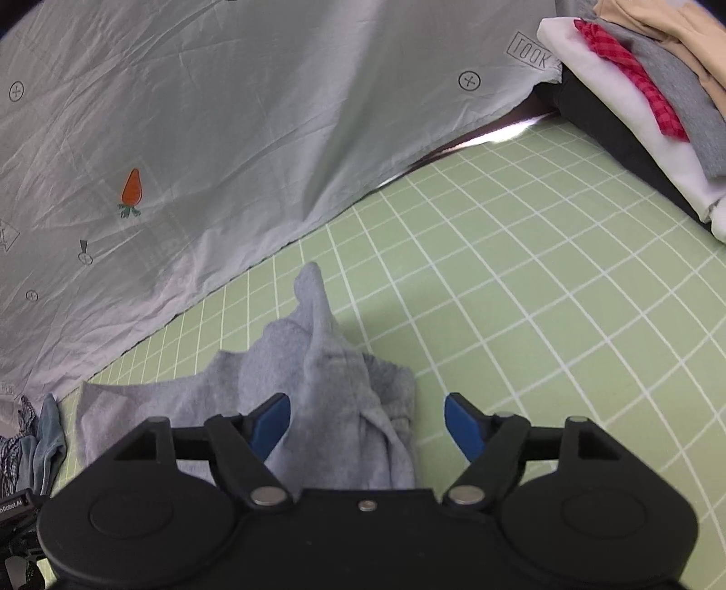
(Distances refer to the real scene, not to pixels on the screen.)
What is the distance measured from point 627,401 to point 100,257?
1.975ft

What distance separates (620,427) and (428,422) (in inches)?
4.84

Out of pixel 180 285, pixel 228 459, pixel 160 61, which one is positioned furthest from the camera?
pixel 180 285

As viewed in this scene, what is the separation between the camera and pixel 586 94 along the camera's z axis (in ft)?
0.875

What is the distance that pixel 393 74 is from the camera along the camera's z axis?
1.021ft

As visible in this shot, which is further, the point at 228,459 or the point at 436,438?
the point at 436,438

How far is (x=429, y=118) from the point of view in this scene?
0.361 metres

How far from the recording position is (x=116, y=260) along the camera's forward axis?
384 mm

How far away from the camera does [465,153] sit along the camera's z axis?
0.389 metres

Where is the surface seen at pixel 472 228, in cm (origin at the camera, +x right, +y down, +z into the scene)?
(9.5, -8.1, 29.9)

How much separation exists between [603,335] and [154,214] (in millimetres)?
491

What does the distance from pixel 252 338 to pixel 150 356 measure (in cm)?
20.0

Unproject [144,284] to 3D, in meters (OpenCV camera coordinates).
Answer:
(-0.338, -0.046, 0.423)

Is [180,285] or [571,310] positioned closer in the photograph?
[571,310]

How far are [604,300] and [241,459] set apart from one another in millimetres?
244

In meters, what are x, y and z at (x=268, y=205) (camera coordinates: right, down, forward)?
(-0.127, -0.137, 0.394)

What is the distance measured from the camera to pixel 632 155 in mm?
249

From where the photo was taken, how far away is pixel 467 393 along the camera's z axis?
0.208 meters

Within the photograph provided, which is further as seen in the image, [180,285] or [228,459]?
[180,285]

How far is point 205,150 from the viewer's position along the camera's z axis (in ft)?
1.075

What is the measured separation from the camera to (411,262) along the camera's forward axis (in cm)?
30.3

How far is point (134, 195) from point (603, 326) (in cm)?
50.5

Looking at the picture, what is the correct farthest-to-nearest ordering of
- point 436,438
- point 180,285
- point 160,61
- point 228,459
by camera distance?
1. point 180,285
2. point 160,61
3. point 436,438
4. point 228,459
